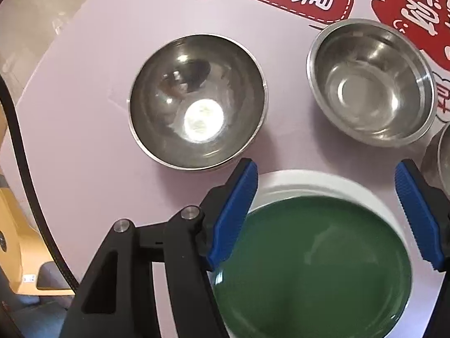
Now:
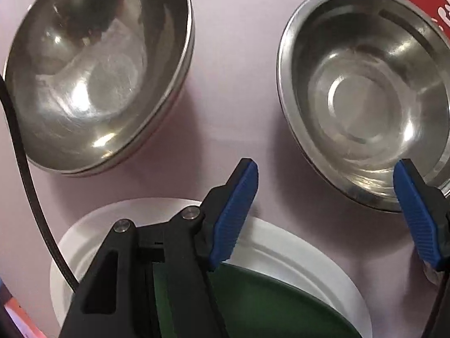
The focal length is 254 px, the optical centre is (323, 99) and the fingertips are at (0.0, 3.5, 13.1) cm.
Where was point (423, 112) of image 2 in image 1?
[402, 89]
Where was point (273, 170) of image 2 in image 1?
[316, 145]
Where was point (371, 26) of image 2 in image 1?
[355, 43]
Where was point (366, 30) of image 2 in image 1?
[352, 46]
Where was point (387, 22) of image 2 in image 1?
[365, 38]
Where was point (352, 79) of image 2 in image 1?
[351, 80]
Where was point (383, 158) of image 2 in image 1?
[383, 123]
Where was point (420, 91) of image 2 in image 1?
[395, 75]
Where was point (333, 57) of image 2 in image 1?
[335, 69]
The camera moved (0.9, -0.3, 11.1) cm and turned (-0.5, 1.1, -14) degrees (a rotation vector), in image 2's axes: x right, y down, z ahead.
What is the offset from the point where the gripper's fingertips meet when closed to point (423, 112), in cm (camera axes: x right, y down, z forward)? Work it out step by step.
Same point in image 1: (402, 89)
Lens distortion: too large to triangulate
Depth: about 18.8 cm
Right of the camera: about 7.8 cm
Down from the camera: about 1.1 cm
Offset = (right, down, depth) - fingertips = (7.8, 1.1, 18.8) - (0.0, 3.5, 13.1) = (7.8, -2.4, 5.7) cm
Is that point where the fingertips would close? no
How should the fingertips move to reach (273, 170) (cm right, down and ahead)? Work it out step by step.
Same point in image 1: (316, 145)
Lens distortion: too large to triangulate
Depth: about 15.4 cm
Right of the camera: about -3.2 cm
Down from the camera: about 4.5 cm
Offset = (right, down, depth) - fingertips = (-3.2, 4.5, 15.4) - (0.0, 3.5, 13.1) = (-3.2, 1.0, 2.3) cm
Is that point where the fingertips would close? no
